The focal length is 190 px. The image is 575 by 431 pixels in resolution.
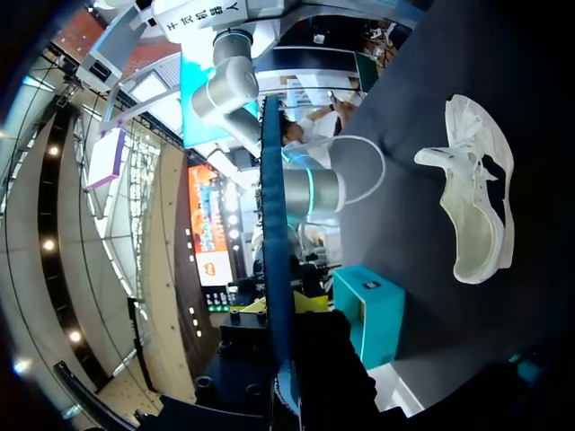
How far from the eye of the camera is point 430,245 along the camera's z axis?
35.0 cm

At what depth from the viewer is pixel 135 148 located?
361.3cm

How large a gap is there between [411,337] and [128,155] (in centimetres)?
574.8

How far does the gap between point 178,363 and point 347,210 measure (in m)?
6.940

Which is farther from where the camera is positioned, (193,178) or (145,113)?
(193,178)

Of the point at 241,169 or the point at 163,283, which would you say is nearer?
the point at 163,283

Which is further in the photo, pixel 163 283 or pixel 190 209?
pixel 190 209

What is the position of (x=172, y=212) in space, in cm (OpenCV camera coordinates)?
(-361.4, -24.5, 528.5)

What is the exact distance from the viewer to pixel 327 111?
1.366m

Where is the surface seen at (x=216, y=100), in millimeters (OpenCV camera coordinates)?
(-174, -300, 383)

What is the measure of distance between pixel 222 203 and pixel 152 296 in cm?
404.4

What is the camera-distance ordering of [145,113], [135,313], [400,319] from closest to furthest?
[400,319], [145,113], [135,313]

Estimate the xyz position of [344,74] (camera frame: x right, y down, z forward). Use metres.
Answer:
(0.644, -1.589, 1.561)

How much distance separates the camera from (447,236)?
29.0 cm

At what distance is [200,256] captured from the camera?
6526mm

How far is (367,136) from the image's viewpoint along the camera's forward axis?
23.06 inches

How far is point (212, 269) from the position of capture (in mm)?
6596

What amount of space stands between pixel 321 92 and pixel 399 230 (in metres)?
1.828

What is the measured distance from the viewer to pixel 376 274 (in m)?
0.643

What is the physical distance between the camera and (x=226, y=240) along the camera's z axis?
264.35 inches

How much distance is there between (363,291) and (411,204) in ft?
0.984

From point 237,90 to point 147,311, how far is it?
6.189 meters

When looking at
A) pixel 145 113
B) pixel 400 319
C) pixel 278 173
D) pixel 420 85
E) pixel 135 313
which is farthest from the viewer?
pixel 135 313
